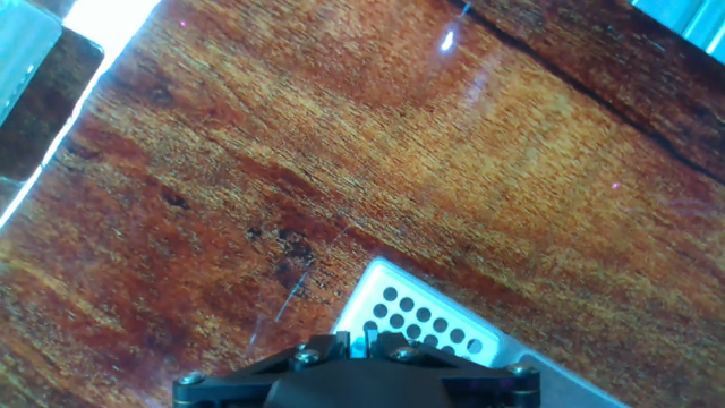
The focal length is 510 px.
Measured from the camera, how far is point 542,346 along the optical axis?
0.330 metres

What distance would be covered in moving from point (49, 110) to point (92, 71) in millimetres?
38

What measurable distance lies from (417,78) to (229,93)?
0.124 m

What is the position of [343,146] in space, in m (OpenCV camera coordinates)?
(-0.015, -0.035, 0.335)

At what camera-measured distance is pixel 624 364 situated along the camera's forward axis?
0.329 meters

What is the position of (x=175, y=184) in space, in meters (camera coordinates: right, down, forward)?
(-0.125, -0.010, 0.337)

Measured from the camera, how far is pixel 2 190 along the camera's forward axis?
1.111 ft

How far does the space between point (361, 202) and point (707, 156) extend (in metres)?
0.224

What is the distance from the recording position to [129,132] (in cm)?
33.8

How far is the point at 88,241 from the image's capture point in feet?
1.106

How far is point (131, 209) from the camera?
0.337 m

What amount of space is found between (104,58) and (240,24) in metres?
0.093

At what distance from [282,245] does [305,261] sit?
0.71 inches

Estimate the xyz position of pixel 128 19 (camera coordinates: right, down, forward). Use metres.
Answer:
(-0.157, -0.119, 0.339)

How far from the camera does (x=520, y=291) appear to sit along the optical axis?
33.1 cm

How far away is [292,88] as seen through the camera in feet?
1.105

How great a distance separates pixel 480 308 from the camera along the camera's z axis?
0.331 m

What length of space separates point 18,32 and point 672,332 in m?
0.447
